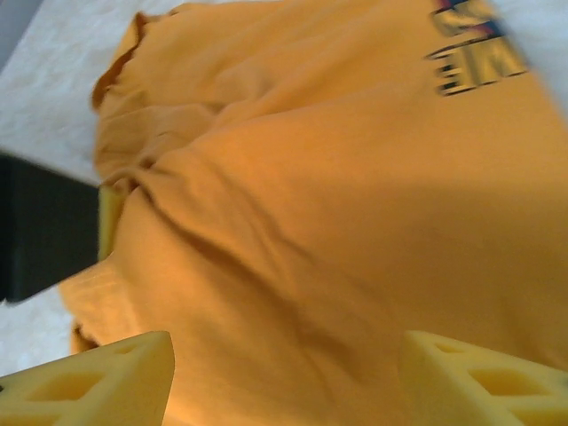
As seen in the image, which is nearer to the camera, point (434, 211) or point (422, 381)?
point (422, 381)

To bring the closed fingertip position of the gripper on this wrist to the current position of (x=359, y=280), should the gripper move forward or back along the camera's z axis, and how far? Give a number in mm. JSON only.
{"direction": "forward", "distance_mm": 70}

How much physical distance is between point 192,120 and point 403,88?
129mm

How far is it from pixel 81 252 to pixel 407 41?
7.73 inches

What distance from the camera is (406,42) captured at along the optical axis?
0.190 metres

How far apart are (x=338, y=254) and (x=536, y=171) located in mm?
96

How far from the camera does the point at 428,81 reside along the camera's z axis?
18.0cm

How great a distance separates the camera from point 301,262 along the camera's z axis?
0.166 meters

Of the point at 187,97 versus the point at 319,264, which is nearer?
the point at 319,264

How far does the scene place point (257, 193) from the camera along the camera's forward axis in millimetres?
170

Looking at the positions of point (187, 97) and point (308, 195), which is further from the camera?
point (187, 97)

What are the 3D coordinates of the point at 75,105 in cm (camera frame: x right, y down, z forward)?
(-24.1, -12.9, 40.0)

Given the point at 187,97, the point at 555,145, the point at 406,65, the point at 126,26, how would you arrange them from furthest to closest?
the point at 126,26, the point at 187,97, the point at 406,65, the point at 555,145

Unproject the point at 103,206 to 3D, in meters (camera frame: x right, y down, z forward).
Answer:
(-0.081, -0.005, 0.155)

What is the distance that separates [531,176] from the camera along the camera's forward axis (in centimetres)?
15.5

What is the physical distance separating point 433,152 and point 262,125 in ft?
0.279

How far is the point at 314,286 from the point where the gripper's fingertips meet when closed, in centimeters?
7.2

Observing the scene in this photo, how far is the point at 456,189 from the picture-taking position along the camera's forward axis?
0.161 metres

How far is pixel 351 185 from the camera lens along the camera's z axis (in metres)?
0.171

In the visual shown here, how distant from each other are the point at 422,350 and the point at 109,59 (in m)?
0.456

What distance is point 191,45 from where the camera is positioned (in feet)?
1.071

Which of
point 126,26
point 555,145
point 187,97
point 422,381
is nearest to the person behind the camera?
point 422,381

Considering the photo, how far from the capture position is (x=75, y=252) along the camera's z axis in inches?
5.86

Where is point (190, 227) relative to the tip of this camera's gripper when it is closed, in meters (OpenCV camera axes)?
(-0.044, -0.030, 0.069)

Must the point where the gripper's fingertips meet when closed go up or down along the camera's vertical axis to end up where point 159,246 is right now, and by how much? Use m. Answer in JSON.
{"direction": "up", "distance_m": 0.022}

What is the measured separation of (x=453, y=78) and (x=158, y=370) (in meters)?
0.185

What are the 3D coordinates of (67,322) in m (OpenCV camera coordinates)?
(-0.179, 0.088, 0.287)
